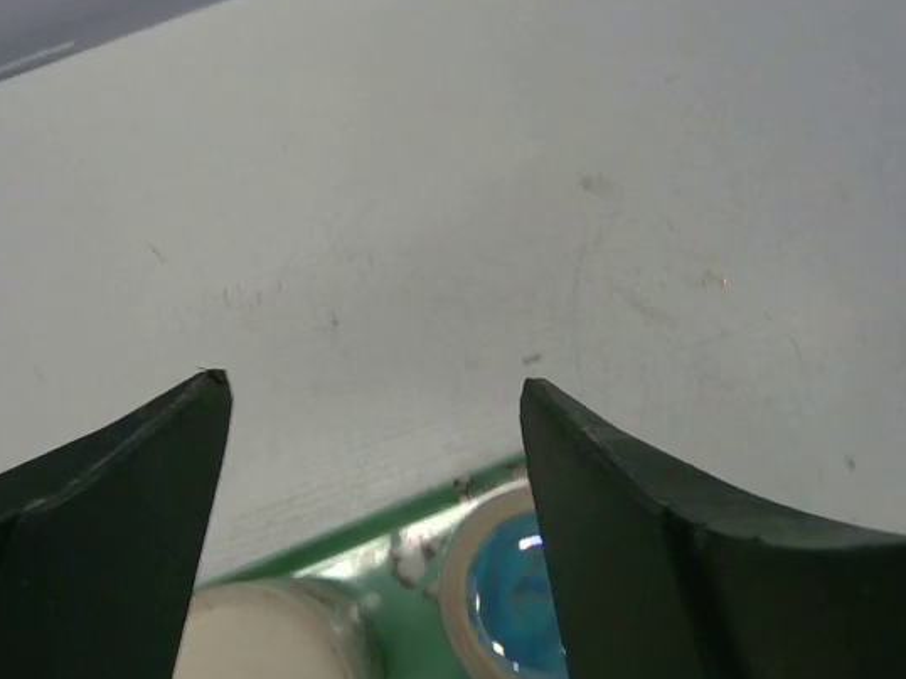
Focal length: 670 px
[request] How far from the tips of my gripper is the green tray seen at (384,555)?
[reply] 24.1 cm
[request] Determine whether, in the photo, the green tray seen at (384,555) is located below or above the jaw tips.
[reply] below
